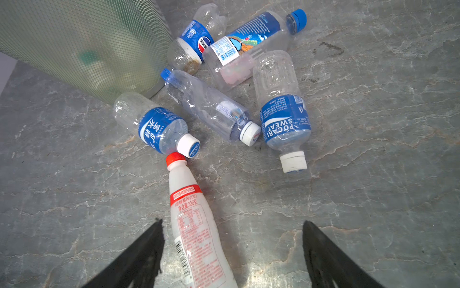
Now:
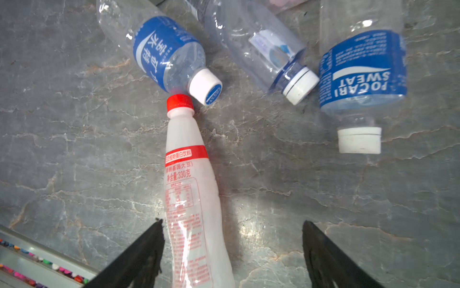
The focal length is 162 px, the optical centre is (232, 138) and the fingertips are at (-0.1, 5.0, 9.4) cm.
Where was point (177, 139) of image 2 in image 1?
[178, 182]
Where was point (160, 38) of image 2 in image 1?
[156, 121]
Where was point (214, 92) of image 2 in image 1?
[194, 148]
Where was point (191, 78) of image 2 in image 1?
[178, 142]
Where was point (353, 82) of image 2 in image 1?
[274, 127]
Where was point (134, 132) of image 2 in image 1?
[140, 189]
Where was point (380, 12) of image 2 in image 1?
[280, 86]
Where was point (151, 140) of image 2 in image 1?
[154, 192]
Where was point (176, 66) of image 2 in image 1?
[168, 135]
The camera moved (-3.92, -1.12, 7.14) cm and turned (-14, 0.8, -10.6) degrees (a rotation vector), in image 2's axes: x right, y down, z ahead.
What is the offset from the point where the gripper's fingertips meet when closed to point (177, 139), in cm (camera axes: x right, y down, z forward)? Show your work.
In image 1: (178, 182)
Lens distortion: small, but non-square pixels can throw off triangulation
Depth: about 16.6 cm
Right of the camera = (x - centre x) * depth / focal length = (177 - 232) * 16.6 / 162 = -5.6 cm
Down from the camera = (y - centre y) * depth / focal length = (139 - 138) * 16.6 / 162 = 0.1 cm
Offset = (right, down, depth) - fingertips = (-5.6, 0.1, 16.6) - (-0.1, 5.0, 9.4) = (-5.5, -4.9, 7.2) cm
Is that point where the fingertips would close? no
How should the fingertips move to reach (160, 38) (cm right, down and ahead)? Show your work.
In image 1: (156, 121)
Lens distortion: small, but non-square pixels can throw off triangulation
Depth: about 15.4 cm
Right of the camera: about -6.9 cm
Down from the camera: about -8.9 cm
Offset = (right, down, depth) - fingertips = (-6.9, -8.9, 15.4) - (-0.1, 5.0, 9.4) = (-6.8, -13.9, 6.0) cm
Is that point where the fingertips would close? no
